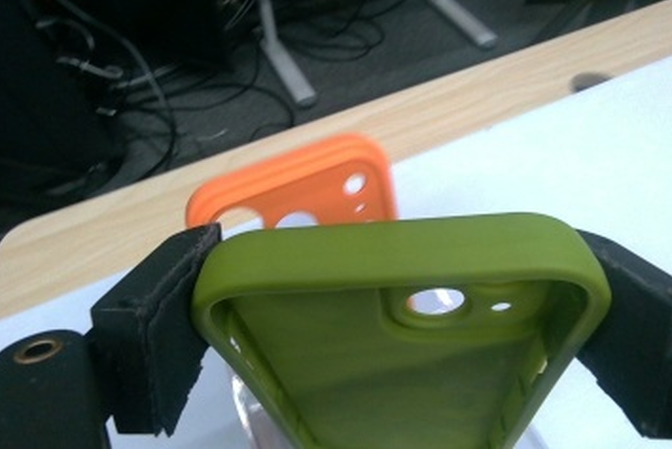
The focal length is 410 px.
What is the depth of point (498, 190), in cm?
31.6
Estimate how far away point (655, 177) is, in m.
0.318
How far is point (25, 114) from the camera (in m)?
1.038
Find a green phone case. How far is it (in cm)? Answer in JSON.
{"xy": [370, 374], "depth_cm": 9.8}
